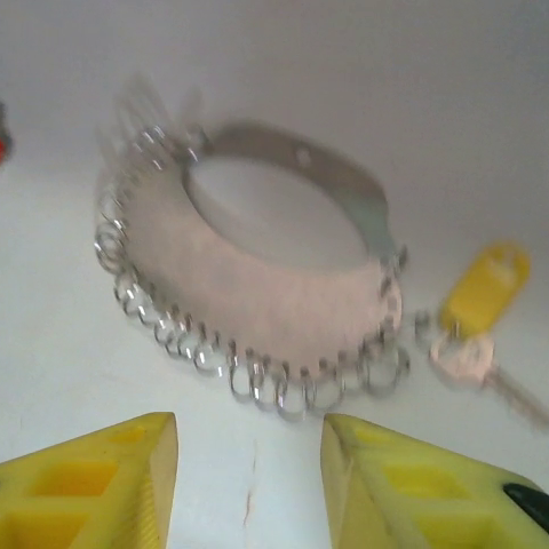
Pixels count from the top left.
Input: Relative to the yellow-headed key seen at (486, 289), is steering to the left a move away from or toward it?
A. toward B. away from
Output: B.
Input: After a quarter turn to the left, which edge would the yellow-headed key seen at (486, 289) be closer to, the top or bottom?
A. top B. bottom
Output: A.
